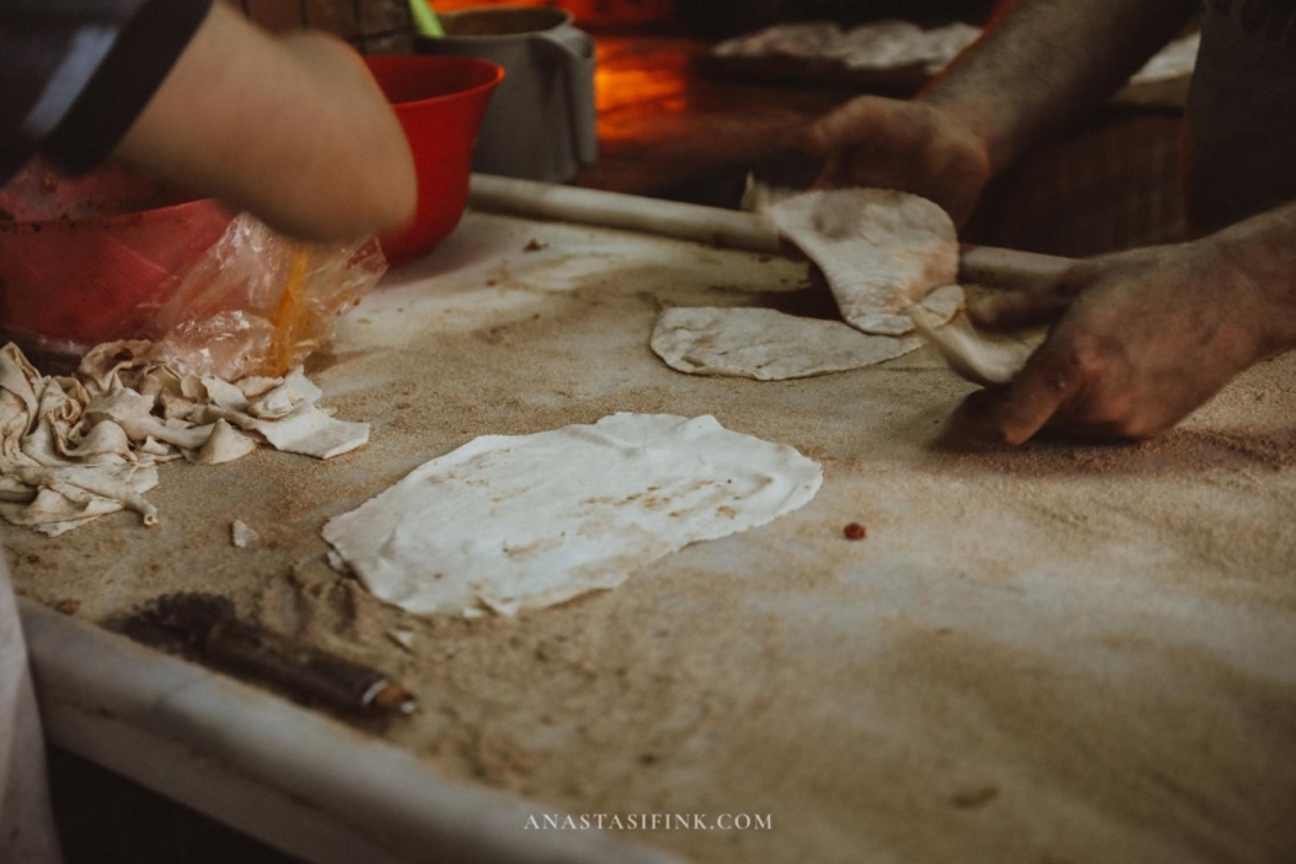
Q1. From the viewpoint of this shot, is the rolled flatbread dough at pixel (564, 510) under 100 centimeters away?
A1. Yep.

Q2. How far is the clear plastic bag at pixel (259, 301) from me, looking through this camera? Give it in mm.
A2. 924 millimeters.

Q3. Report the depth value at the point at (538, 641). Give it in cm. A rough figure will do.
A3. 70 centimeters.

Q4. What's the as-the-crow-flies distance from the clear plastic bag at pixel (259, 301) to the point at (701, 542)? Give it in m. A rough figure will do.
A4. 0.33 meters.

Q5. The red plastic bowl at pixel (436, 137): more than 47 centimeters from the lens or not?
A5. Yep.

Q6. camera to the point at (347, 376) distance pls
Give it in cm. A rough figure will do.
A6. 93 centimeters.

